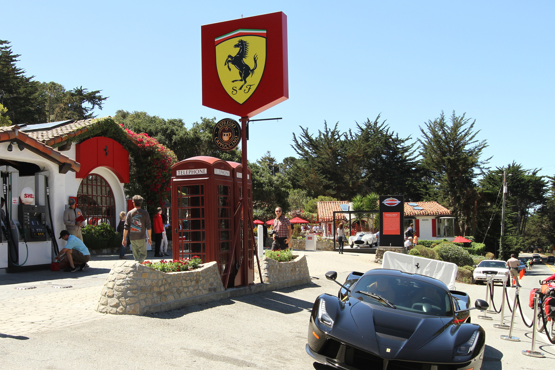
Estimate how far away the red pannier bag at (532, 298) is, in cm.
752.3
